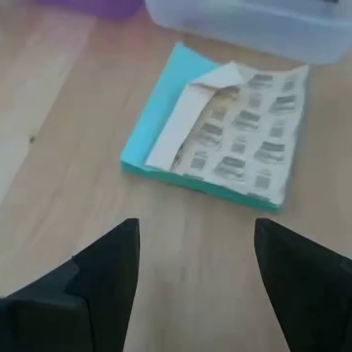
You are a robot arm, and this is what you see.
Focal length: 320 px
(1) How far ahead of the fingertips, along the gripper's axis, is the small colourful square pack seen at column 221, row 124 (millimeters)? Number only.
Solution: 61
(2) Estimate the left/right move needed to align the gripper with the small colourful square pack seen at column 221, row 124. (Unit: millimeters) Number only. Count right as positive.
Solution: 15
